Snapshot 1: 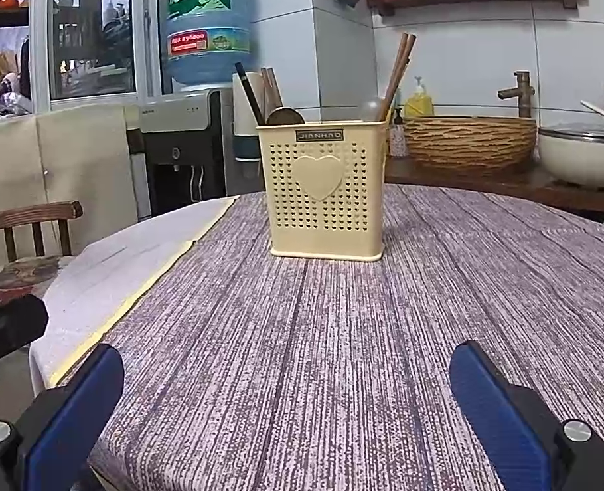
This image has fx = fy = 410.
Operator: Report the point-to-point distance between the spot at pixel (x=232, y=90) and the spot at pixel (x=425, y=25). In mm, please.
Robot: Looks like 744mm.
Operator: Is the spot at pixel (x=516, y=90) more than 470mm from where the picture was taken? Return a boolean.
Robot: true
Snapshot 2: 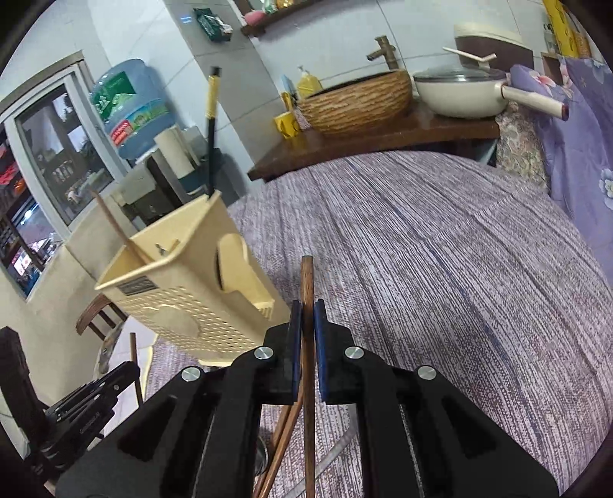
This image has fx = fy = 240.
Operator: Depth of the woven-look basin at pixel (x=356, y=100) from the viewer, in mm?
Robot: Depth: 518mm.
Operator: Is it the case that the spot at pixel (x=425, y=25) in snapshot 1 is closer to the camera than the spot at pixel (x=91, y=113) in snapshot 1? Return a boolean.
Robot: false
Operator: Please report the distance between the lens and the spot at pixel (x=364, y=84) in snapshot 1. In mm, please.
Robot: The spot at pixel (x=364, y=84) in snapshot 1 sits about 1324mm away.
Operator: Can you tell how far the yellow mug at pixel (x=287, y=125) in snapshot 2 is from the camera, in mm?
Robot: The depth is 888mm.
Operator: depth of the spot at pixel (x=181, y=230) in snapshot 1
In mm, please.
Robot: I'd say 620mm.
